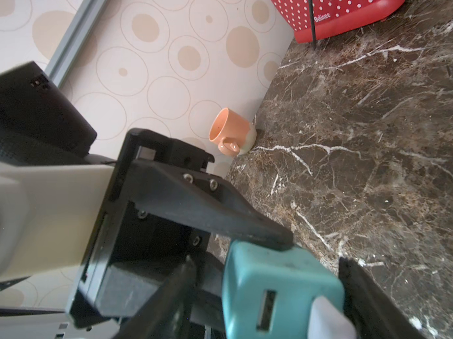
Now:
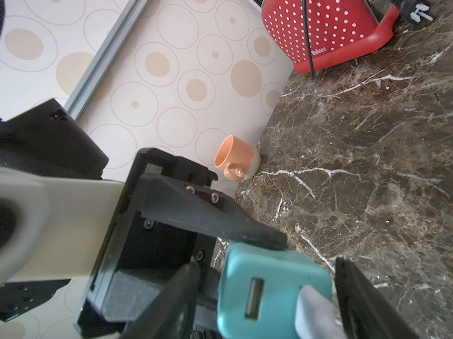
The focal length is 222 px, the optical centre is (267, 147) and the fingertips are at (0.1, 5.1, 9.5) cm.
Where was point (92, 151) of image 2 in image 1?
[78, 125]
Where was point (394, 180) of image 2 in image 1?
[396, 159]
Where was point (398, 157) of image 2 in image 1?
[401, 135]
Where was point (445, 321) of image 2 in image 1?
[441, 301]
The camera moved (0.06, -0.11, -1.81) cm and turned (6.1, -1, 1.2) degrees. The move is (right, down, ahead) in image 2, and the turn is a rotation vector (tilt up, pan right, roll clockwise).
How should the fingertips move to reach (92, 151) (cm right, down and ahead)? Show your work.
Same point in image 1: (78, 125)
Lens distortion: small
Without the rotation = (78, 125) rotated by (-6.1, 1, -1.2) degrees = (85, 153)
Parallax in x = 85 - 92 = -7 px, too small to triangulate
Depth by eye ≈ 17.7 cm
Right of the camera = (x - centre x) * depth / focal length = (92 - 267) * 17.7 / 222 = -14.0 cm
Down from the camera = (y - centre y) * depth / focal length = (151 - 147) * 17.7 / 222 = 0.3 cm
From the fingertips = (right, down, depth) - fingertips = (-14.0, 0.3, 17.7) - (0.1, 5.1, 9.5) = (-14.1, -4.8, 8.2) cm
Between the fingers? no
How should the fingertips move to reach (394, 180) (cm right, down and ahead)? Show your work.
Same point in image 1: (396, 159)
Lens distortion: small
Without the rotation = (396, 159) rotated by (-6.1, 1, -1.2) degrees = (403, 180)
Parallax in x = 403 - 394 = 9 px, too small to triangulate
Depth by eye ≈ 27.8 cm
Right of the camera ≈ 15.9 cm
Down from the camera ≈ 3.8 cm
From the fingertips = (right, down, depth) - fingertips = (15.9, 3.8, 27.8) - (0.1, 5.1, 9.5) = (15.8, -1.3, 18.3) cm
Between the fingers? no
